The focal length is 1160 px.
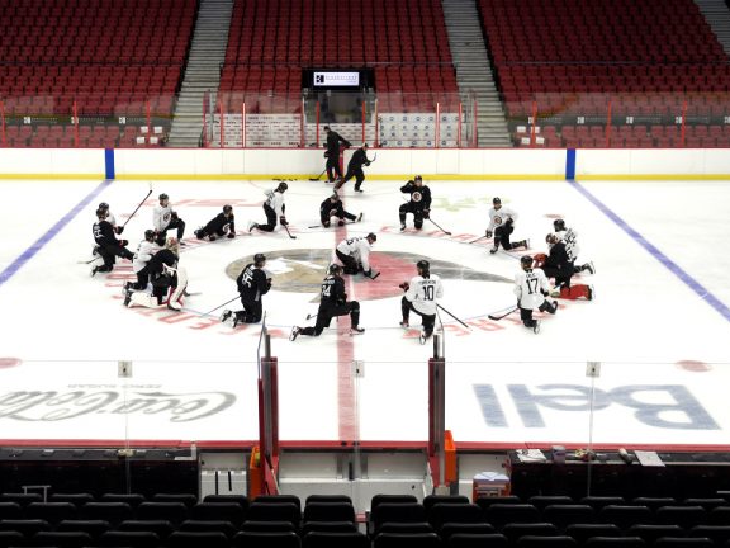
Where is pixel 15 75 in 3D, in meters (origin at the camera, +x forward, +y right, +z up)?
(29.32, -8.85, 5.03)

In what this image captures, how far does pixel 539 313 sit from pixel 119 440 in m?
6.89

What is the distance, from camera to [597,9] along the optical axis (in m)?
32.8

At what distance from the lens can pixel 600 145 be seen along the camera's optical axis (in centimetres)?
2636

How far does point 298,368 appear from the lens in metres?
8.50

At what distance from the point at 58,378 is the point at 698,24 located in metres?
27.5

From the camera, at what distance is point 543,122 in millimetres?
26428

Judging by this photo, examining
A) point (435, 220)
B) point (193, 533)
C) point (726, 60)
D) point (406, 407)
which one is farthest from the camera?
point (726, 60)

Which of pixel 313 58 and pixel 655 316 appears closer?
pixel 655 316

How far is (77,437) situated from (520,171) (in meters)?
18.6

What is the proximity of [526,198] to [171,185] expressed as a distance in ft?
25.0

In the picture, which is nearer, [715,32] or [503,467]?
[503,467]

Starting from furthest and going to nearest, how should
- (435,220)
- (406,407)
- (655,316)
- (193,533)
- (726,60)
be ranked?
1. (726,60)
2. (435,220)
3. (655,316)
4. (406,407)
5. (193,533)

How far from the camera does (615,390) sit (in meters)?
8.76

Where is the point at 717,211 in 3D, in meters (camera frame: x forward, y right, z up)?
(21.95, 6.62, 1.18)

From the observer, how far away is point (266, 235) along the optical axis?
19.4m

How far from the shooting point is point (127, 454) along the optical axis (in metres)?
8.61

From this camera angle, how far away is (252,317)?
13.6 meters

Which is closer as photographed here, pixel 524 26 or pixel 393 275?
pixel 393 275

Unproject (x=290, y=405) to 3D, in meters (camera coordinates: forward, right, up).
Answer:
(8.77, -0.56, -0.99)

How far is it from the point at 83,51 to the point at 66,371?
77.7 ft

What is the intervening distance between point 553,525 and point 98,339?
7.59 metres

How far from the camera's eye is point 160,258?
1411 cm
